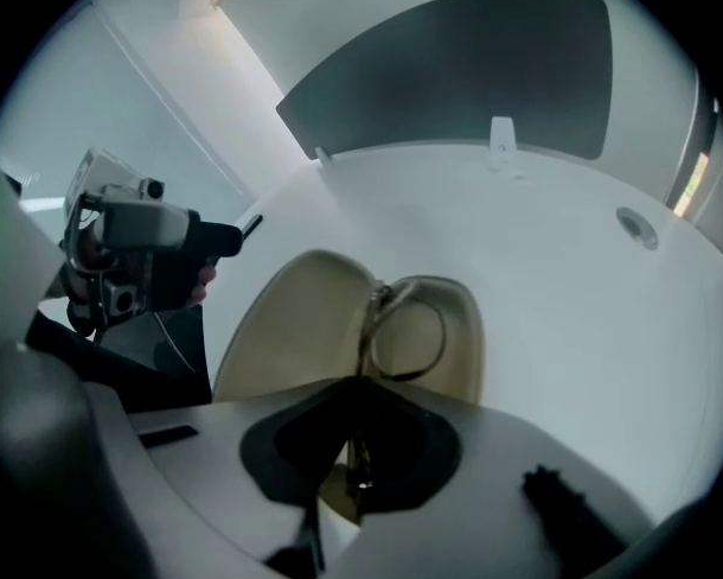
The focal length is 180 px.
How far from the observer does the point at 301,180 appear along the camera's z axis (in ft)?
1.68

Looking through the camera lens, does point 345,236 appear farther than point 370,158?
No

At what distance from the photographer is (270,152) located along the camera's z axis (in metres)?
0.66

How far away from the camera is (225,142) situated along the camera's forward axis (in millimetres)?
522

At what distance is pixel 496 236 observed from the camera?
147 mm

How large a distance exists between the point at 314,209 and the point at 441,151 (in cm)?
26.9

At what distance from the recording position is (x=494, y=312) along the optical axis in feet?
0.39

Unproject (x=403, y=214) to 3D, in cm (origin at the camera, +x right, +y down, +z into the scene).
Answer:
(5.4, -9.6, 21.6)

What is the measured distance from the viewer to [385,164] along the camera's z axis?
0.32 metres

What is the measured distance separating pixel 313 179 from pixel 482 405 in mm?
576

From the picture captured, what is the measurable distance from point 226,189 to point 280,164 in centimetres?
27.4

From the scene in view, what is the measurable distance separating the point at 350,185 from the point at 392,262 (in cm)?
23.6

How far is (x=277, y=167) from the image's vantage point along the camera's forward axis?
28.04 inches

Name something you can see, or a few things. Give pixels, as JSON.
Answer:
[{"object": "open case", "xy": [287, 328]}, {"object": "glasses", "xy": [404, 330]}, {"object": "white table", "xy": [570, 280]}]

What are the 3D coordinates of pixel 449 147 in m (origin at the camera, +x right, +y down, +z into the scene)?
(0.166, -0.264, 0.264)

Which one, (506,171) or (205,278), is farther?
(506,171)

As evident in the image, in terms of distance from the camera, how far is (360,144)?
398 millimetres

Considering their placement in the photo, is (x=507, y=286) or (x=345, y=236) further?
(x=345, y=236)
